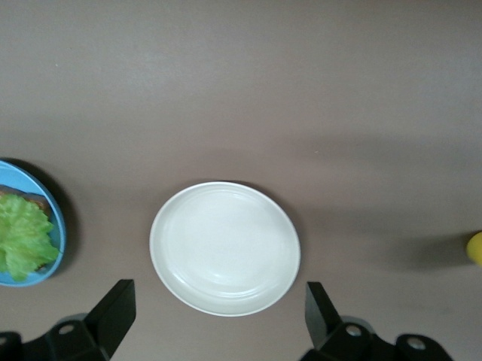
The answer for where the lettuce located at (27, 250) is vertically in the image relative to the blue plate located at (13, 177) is down.
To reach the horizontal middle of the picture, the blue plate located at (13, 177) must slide right.
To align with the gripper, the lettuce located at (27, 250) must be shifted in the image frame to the right.
